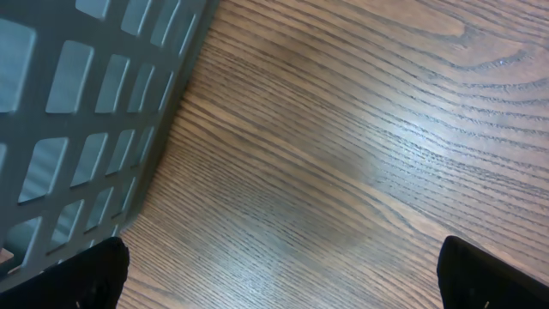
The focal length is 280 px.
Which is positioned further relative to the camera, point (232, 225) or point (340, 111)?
point (232, 225)

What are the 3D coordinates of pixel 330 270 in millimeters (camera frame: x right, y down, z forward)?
(42, 89, 214)

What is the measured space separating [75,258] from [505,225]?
9.51 inches

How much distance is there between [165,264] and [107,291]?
16.5 cm

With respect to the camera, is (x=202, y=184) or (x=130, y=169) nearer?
(x=130, y=169)

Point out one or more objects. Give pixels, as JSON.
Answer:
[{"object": "grey mesh basket", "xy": [77, 120]}]

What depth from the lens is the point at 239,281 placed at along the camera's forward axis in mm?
228

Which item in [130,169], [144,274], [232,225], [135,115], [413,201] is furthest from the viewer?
[144,274]

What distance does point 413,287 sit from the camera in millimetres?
202

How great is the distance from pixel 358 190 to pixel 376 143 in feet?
0.119

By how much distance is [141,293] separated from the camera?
24.7 centimetres

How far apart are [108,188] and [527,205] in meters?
0.265

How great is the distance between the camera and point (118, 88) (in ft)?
0.428

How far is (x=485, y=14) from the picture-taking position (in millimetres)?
178

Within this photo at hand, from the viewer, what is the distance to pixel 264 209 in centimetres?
21.8

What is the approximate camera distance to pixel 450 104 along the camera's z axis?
18.7cm

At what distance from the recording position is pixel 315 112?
204 mm

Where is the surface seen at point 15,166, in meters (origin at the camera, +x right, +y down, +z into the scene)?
(-0.088, 0.004, 0.093)
